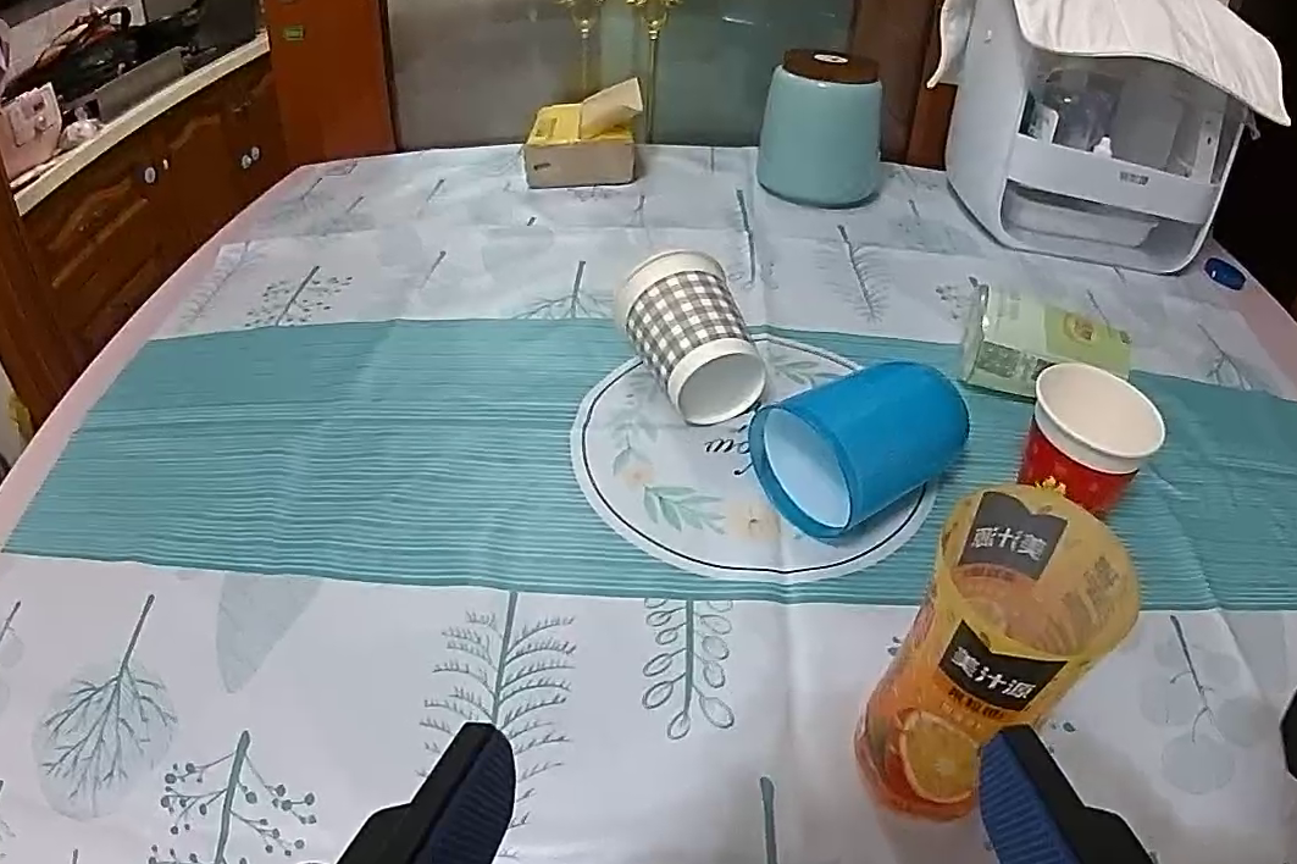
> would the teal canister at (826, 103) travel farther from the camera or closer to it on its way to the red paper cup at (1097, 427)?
closer
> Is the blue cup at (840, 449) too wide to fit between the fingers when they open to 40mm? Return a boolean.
true
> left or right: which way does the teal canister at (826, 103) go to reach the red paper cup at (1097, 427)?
right
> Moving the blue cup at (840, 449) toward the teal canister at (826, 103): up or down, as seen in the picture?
up
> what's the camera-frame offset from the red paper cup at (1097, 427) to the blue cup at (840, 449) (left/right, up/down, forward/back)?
134mm to the left, 16mm down and 13mm back
